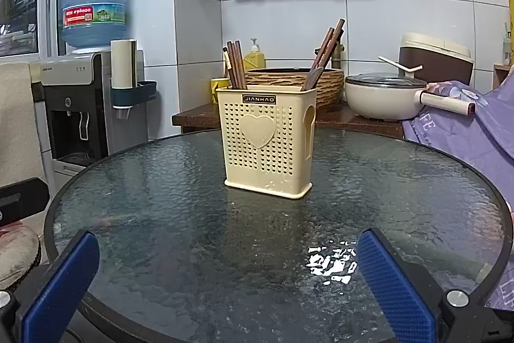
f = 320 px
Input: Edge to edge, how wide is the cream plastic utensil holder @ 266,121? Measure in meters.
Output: 0.139 meters
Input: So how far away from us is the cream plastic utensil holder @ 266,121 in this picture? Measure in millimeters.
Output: 453 millimeters
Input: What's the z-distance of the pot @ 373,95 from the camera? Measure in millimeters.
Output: 889 millimeters
